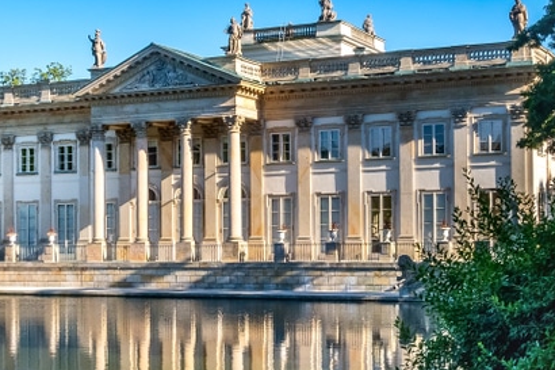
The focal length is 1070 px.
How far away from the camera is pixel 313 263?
44087 mm

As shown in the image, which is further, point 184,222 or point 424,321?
point 184,222

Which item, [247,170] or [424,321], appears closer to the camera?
[424,321]

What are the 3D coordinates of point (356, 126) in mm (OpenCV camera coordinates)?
(3697, -2706, 50313)

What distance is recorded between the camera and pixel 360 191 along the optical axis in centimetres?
5031

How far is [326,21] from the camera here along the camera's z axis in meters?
56.3

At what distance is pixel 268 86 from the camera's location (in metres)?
51.8

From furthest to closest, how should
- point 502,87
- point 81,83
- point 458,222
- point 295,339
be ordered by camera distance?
point 81,83
point 502,87
point 295,339
point 458,222

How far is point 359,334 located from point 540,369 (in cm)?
1930

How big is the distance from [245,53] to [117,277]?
15320 millimetres

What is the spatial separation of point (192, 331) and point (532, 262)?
1978cm

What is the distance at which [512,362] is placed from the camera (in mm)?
8930

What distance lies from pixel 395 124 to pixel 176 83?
35.2 ft

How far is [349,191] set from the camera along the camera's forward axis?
50557 mm

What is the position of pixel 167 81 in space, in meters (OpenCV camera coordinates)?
(-5.33, -4.96, 51.96)

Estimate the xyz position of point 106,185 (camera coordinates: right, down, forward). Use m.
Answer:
(-8.90, 0.01, 55.64)

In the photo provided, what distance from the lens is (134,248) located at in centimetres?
5129

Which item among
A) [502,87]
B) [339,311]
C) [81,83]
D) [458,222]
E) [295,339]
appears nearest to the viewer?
[458,222]

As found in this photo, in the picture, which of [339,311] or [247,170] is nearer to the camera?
[339,311]

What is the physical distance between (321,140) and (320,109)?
1483 millimetres

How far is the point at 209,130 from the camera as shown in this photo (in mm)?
53520

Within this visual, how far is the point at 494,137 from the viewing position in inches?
1859

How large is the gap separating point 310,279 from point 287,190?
8.99m
